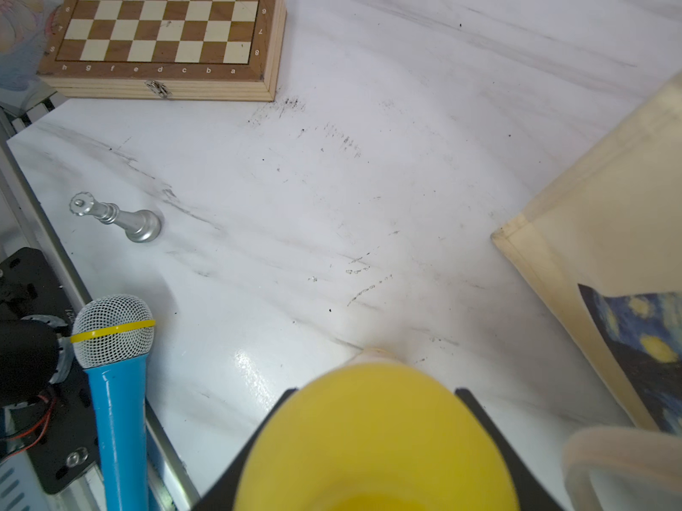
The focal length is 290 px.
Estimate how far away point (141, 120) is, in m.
0.312
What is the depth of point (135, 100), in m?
0.319
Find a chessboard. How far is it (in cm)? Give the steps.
Location: (124, 48)
Endpoints: (47, 45), (280, 50)
Size in the image = √((280 - 47)² + (50 - 45)²) = 233 px
Real size ≈ 24.6 cm
Depth = focal length · real size / size in the image = 290 · 24.6 / 233 = 30.6 cm
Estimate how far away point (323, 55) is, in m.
0.326
